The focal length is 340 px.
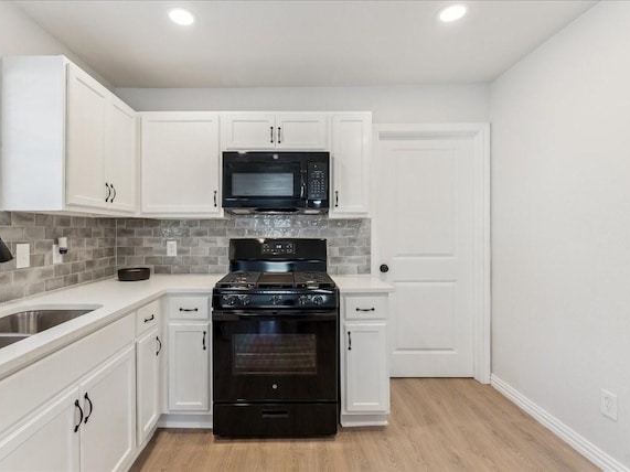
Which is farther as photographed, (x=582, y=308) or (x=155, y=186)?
(x=155, y=186)

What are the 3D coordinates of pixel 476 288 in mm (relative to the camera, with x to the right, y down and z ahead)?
(1373, 447, 2937)

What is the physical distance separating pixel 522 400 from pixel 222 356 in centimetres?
215

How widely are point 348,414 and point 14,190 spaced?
2.26 meters

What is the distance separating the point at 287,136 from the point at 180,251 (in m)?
1.30

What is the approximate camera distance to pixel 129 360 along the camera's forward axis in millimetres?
1727

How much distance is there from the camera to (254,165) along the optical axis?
2.44 m

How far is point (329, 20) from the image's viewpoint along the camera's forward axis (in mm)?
1962

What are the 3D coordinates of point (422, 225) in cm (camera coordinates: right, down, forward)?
(93, -9, 297)

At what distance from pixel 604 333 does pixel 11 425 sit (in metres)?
2.57

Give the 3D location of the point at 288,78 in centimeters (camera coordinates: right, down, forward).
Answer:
(-21, -125, 271)

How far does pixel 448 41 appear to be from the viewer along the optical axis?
2.22m

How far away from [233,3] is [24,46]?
3.89 ft

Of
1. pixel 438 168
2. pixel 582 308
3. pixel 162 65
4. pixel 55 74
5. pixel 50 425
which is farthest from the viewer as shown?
pixel 438 168

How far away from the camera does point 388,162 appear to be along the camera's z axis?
2954mm

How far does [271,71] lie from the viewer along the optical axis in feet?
8.44

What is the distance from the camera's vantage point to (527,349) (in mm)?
2447

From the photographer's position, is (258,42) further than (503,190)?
No

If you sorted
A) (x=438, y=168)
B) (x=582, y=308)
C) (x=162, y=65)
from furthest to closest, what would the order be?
(x=438, y=168) > (x=162, y=65) > (x=582, y=308)

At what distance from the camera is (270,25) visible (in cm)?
201

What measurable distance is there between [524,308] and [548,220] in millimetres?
671

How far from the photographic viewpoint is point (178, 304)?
217 centimetres

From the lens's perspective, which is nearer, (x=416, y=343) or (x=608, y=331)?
(x=608, y=331)
